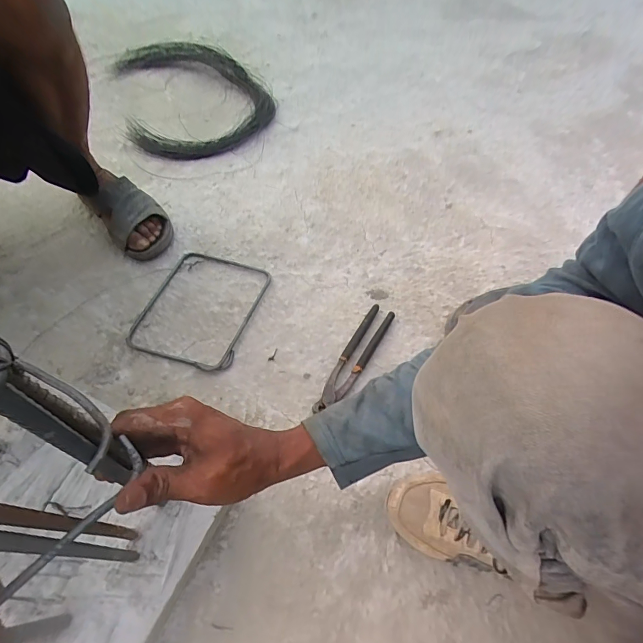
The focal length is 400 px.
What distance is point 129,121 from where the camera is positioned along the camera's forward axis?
2.993 feet

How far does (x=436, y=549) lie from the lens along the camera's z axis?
474 millimetres

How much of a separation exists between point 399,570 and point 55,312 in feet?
2.13

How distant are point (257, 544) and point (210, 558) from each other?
5.7 centimetres

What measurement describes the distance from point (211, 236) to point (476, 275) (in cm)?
52.0

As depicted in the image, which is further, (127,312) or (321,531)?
(127,312)

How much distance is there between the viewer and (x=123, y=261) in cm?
72.4

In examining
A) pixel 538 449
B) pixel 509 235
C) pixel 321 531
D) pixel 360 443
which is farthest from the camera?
pixel 509 235

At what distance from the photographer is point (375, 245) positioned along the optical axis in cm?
78.7

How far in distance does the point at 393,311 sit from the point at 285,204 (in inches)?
13.31

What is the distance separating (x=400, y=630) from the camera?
18.02 inches

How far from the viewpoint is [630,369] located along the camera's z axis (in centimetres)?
15.1

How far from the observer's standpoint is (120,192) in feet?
2.42

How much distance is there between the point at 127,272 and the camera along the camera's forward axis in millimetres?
710

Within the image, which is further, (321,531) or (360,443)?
(321,531)

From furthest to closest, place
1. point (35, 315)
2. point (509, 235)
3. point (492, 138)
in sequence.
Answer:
1. point (492, 138)
2. point (509, 235)
3. point (35, 315)

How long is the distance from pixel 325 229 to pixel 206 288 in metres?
0.27

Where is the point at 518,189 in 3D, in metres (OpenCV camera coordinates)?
(0.459, -0.306, 0.921)

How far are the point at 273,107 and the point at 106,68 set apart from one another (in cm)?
46.6

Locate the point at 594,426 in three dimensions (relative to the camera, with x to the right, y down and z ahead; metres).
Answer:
(0.099, 0.038, 0.144)

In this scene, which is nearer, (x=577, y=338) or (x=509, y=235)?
(x=577, y=338)

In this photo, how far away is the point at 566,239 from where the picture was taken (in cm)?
82.7

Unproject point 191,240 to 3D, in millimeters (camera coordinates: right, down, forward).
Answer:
(-251, -155, 762)
